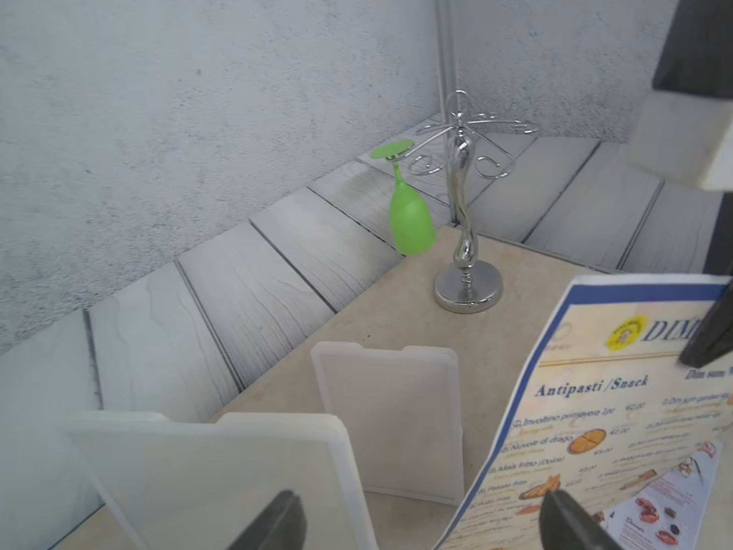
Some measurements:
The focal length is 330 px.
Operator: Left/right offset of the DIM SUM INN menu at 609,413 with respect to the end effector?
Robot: 10.5 cm right
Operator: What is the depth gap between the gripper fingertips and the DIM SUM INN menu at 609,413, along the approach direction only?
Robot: 7.5 cm
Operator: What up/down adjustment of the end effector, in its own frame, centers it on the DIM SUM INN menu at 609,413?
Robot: 3.9 cm down
